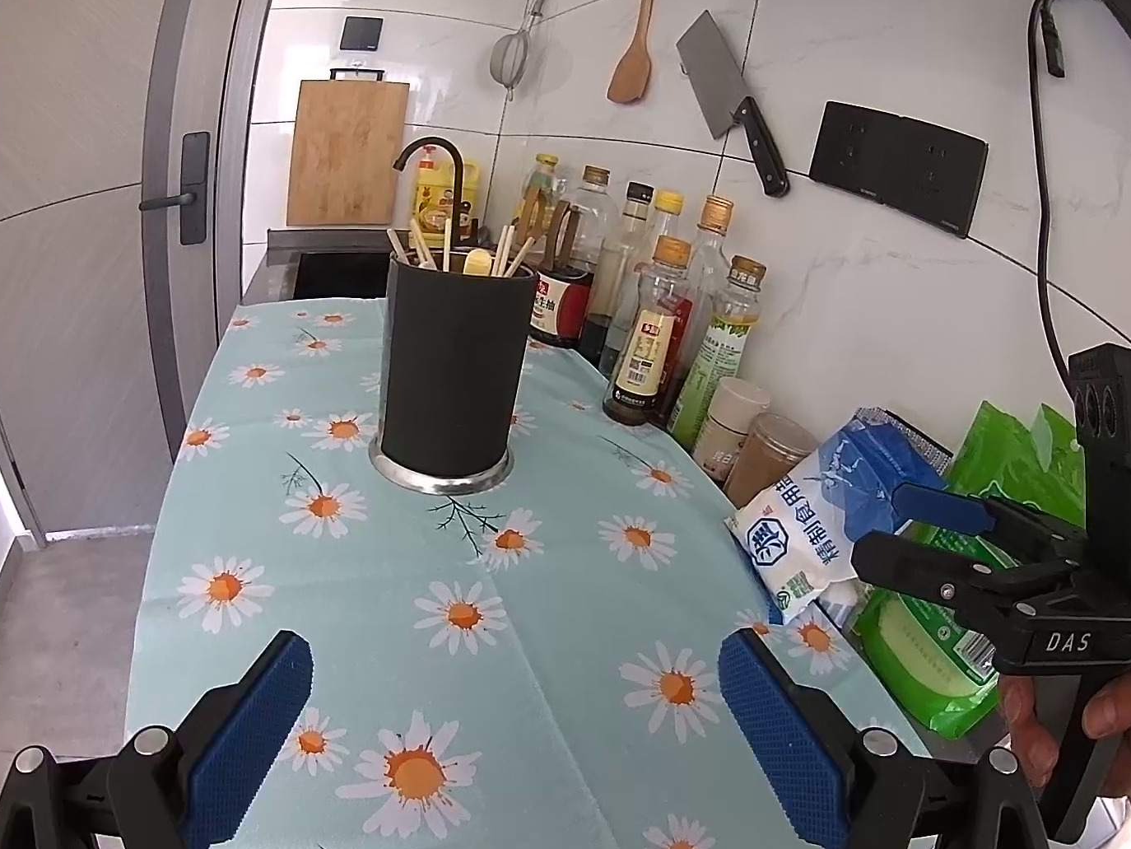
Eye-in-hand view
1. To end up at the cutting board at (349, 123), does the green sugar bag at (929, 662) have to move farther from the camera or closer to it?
farther
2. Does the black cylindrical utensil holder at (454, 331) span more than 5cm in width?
yes
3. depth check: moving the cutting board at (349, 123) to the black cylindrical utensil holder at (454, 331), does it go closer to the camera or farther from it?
closer
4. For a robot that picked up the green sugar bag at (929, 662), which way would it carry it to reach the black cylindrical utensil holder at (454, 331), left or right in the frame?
left
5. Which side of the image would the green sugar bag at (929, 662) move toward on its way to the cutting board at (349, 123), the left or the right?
left
